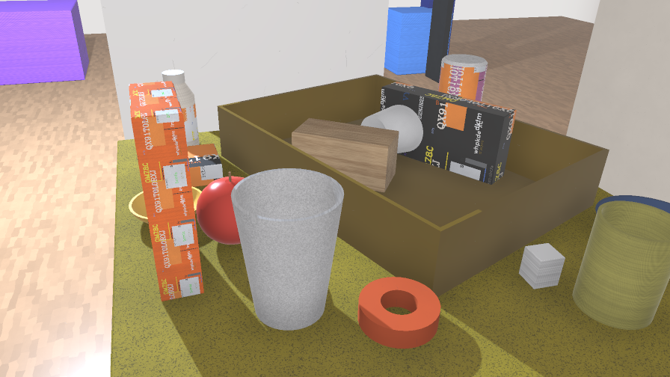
the cup at (288, 245) z distance from camera (m) = 0.376
the block at (541, 265) ↔ the mug at (624, 265) distance (m) = 0.073
the mug at (624, 265) camera range (m) = 0.415
estimated depth of the block at (541, 265) (m) = 0.472
distance from camera to pixel (307, 303) (m) = 0.415
the box at (456, 131)-pixel (477, 90) closer to camera = box at (456, 131)
